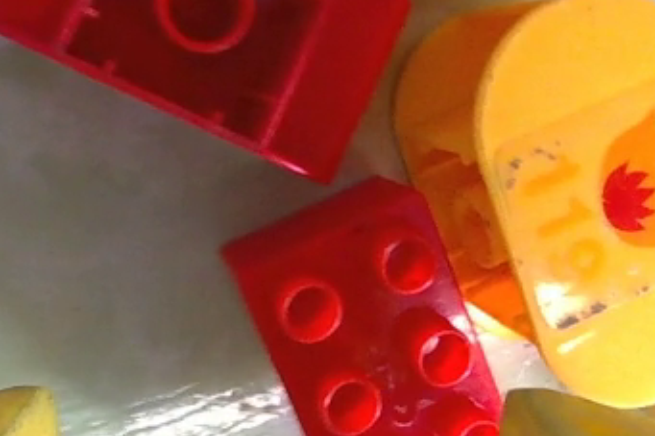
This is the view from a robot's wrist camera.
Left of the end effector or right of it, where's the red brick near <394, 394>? right
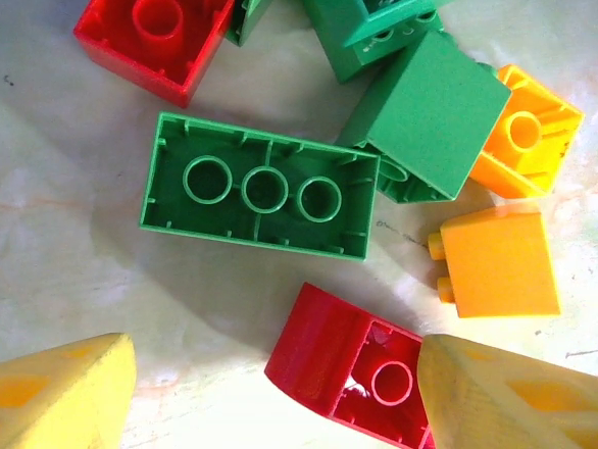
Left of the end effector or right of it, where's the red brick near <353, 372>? right
